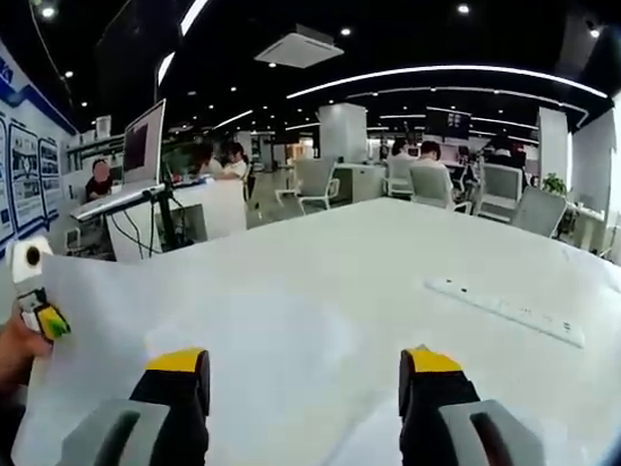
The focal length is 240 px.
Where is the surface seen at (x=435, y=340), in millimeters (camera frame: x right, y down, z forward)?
(138, 116, 216)

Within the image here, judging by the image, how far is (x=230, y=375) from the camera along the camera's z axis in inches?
7.22

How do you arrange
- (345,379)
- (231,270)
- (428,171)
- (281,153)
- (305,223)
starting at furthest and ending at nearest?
(281,153) → (428,171) → (305,223) → (231,270) → (345,379)

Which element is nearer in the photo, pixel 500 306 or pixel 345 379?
pixel 345 379

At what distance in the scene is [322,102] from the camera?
5316 millimetres

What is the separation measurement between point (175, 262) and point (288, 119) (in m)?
5.44

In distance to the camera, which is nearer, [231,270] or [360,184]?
[231,270]

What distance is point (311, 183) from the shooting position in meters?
2.41

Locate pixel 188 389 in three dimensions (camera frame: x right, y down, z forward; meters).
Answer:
(-0.044, 0.056, 0.064)

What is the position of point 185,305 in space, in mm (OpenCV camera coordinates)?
(-174, 99, 288)

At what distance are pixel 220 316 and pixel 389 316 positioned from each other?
209 mm

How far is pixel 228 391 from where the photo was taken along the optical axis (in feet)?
0.54

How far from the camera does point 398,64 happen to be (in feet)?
10.56

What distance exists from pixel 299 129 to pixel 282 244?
538.0 cm

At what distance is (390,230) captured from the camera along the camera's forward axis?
58.2cm

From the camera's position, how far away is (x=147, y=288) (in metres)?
0.32

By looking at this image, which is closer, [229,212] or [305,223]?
[305,223]

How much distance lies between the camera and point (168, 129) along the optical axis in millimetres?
4764

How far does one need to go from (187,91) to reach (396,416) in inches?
220.22

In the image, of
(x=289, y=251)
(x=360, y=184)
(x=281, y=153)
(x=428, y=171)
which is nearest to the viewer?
(x=289, y=251)

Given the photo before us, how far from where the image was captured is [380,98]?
5212 mm

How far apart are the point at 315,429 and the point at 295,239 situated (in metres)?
0.42

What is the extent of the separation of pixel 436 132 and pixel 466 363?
2.88 metres
